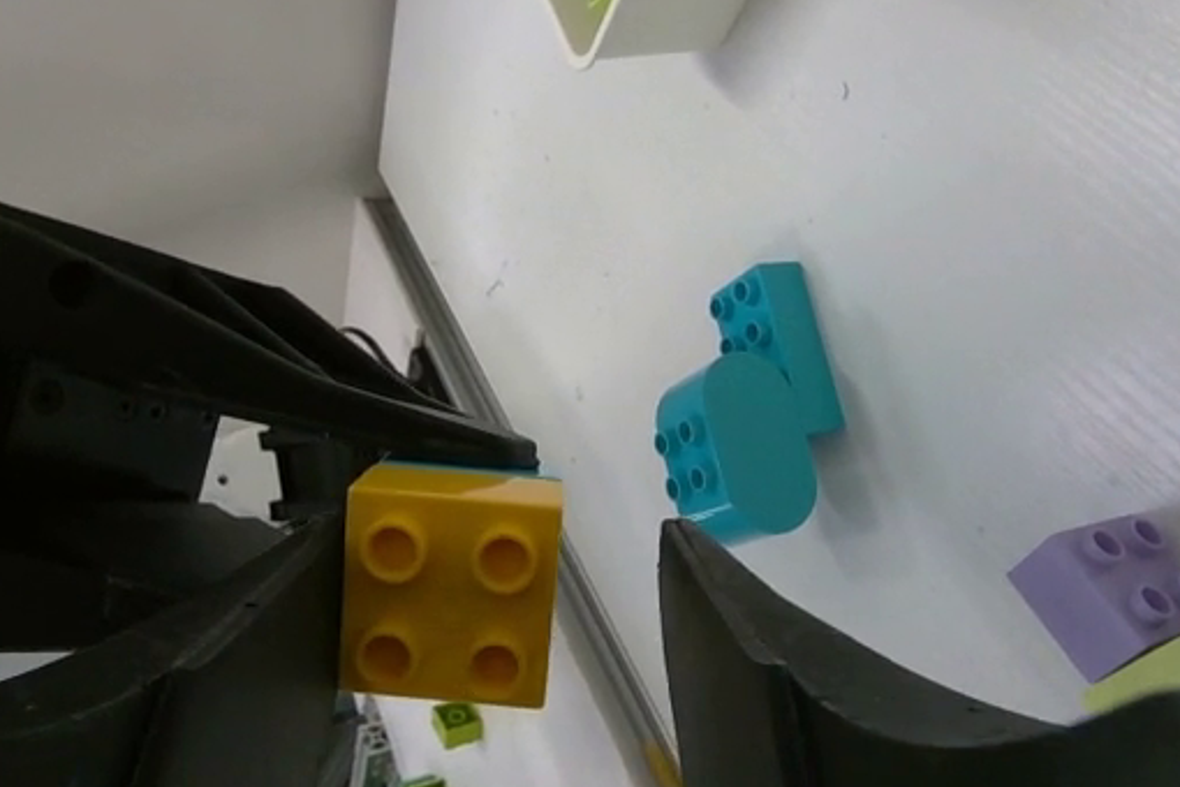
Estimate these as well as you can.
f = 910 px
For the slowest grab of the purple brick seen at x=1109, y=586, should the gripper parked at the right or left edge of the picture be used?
left
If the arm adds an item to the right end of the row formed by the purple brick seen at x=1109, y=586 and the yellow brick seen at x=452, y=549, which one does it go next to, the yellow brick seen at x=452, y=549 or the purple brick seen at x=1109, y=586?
the purple brick
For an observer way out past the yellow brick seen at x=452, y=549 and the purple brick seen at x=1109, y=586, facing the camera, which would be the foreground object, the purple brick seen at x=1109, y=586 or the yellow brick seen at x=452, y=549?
the purple brick
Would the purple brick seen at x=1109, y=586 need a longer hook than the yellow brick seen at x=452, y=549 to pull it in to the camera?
yes
